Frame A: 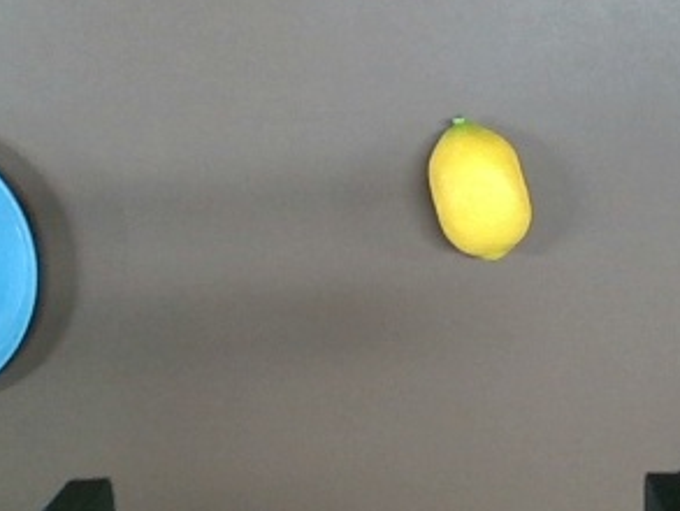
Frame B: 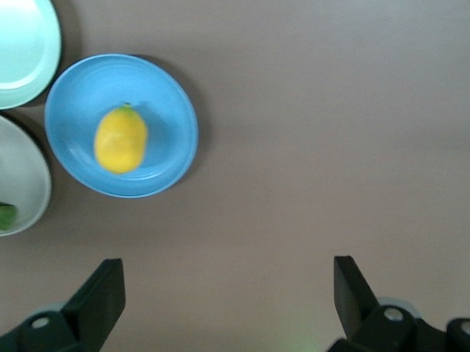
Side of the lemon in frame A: right.
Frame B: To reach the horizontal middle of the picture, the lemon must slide right.
